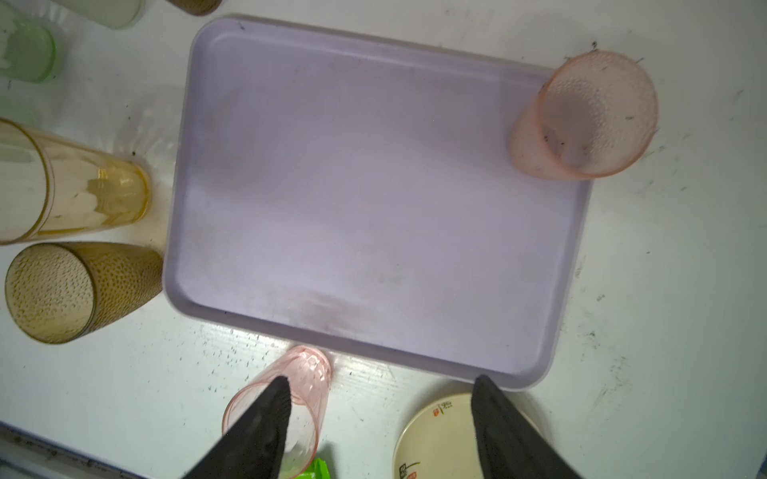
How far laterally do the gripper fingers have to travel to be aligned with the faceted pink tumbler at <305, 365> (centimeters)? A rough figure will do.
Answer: My estimate is 7 centimeters left.
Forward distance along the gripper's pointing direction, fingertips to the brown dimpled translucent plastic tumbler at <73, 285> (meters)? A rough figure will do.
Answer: I'd say 0.10 meters.
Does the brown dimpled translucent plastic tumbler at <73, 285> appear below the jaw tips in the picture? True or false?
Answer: False.
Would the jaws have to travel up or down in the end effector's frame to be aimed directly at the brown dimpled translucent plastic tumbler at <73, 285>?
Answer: It's down.
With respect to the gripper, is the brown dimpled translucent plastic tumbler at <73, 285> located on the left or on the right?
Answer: Left, as far as I can tell.
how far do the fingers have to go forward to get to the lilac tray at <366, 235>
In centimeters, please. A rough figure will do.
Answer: 17 centimeters ahead.
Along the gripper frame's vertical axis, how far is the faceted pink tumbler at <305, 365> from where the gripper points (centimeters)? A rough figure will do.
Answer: It's 11 centimeters down.
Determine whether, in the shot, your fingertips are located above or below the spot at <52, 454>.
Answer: In the shot, the fingertips are above the spot at <52, 454>.
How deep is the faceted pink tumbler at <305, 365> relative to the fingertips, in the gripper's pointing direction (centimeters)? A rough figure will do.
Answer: 10 centimeters.
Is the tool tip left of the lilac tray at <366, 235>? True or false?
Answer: false
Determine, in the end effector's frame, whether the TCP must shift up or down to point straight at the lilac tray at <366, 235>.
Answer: It's down.
